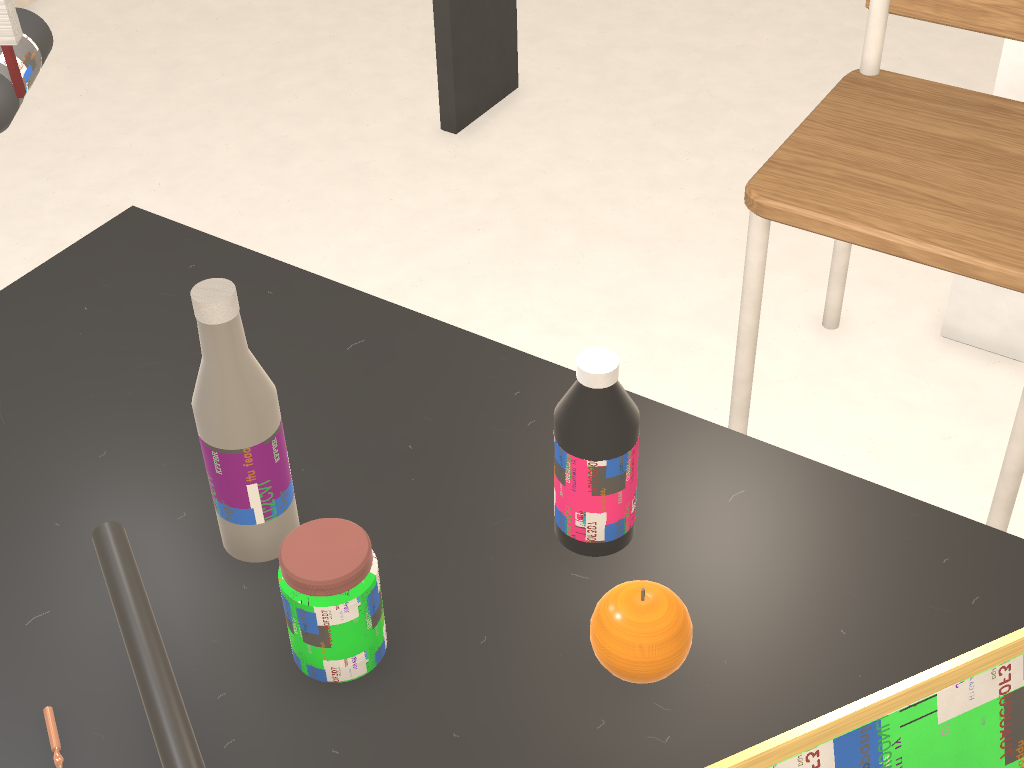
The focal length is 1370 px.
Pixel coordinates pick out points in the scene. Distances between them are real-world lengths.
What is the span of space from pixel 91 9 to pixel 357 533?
2.774 metres

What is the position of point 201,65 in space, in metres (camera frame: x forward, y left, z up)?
(3.085, 0.697, 0.715)

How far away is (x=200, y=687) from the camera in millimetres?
951

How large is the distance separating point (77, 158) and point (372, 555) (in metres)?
2.100

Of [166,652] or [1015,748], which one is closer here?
[1015,748]

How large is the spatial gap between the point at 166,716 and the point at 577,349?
1.419m

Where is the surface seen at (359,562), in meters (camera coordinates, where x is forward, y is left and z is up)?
(0.897, 0.100, -0.116)

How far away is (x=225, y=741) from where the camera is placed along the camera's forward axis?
3.003 ft

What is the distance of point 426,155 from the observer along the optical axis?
2752mm

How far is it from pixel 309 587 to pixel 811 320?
1564 millimetres

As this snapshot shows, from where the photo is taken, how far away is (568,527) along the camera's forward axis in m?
1.028

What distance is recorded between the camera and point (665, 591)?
3.048 feet

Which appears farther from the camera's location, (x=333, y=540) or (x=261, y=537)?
(x=261, y=537)

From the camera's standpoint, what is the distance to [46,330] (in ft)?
4.183

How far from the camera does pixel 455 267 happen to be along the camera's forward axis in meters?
2.444

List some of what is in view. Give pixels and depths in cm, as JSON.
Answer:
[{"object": "bottle", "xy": [595, 459], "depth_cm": 97.4}]

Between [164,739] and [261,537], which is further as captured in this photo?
[261,537]

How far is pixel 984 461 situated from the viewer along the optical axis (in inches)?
79.62
